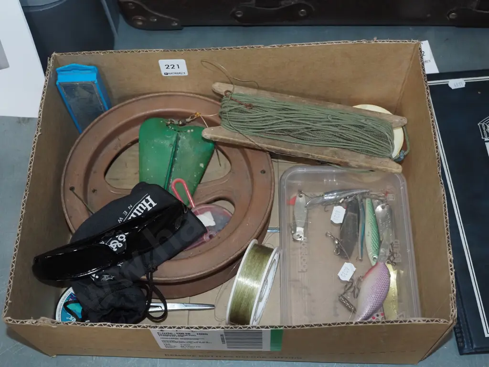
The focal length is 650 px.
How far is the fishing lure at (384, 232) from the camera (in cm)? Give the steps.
Opposite edges: (383, 202), (386, 261)
Real size ≈ 5.7 cm
Apparent size = sqrt((386 - 383)^2 + (261 - 202)^2) = 59 px
Depth = focal length * real size / apparent size = 650 * 5.7 / 59 = 62.8 cm
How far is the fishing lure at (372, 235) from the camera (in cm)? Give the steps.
Opposite edges: (372, 200), (371, 265)
Real size ≈ 6.2 cm
Apparent size = sqrt((372 - 371)^2 + (265 - 200)^2) = 65 px
Depth = focal length * real size / apparent size = 650 * 6.2 / 65 = 62.0 cm
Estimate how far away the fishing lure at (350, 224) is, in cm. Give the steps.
Opposite edges: (350, 200), (346, 259)
Real size ≈ 5.7 cm
Apparent size = sqrt((350 - 346)^2 + (259 - 200)^2) = 59 px
Depth = focal length * real size / apparent size = 650 * 5.7 / 59 = 62.8 cm
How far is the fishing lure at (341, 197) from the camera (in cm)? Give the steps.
Opposite edges: (305, 206), (368, 190)
Real size ≈ 6.4 cm
Apparent size = sqrt((368 - 305)^2 + (206 - 190)^2) = 65 px
Depth = focal length * real size / apparent size = 650 * 6.4 / 65 = 64.0 cm
